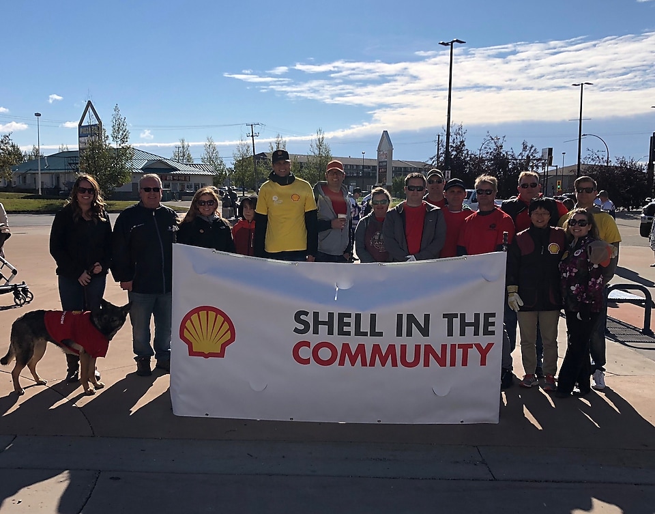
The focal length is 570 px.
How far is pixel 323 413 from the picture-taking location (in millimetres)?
4129

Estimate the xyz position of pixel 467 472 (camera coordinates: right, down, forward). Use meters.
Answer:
(0.90, 1.38, 3.66)

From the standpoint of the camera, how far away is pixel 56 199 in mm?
48719

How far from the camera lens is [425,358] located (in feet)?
13.5

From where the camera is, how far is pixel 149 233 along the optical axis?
16.9 feet

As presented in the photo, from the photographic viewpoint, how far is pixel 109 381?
5.20 meters

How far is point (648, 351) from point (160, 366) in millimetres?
5177

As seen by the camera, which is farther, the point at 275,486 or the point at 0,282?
the point at 0,282

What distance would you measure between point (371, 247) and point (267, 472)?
9.20ft

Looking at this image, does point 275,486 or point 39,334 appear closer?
point 275,486

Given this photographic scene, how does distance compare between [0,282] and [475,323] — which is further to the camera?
[0,282]

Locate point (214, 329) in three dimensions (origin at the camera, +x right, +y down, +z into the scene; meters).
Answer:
(-0.83, 0.53, 4.18)

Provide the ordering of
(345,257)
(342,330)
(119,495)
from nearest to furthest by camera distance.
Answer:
1. (119,495)
2. (342,330)
3. (345,257)

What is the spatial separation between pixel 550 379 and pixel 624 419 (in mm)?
715

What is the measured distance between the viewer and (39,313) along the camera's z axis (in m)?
4.76

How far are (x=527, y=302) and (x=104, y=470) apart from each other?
11.5ft

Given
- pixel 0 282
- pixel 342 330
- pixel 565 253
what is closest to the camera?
pixel 342 330

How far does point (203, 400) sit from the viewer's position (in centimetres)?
420

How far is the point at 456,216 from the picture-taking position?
5520mm

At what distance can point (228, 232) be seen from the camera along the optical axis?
5551 mm

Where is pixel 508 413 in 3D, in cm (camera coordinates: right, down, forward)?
(145, 126, 457)

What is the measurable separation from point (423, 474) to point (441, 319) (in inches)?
42.0

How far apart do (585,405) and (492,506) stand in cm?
192
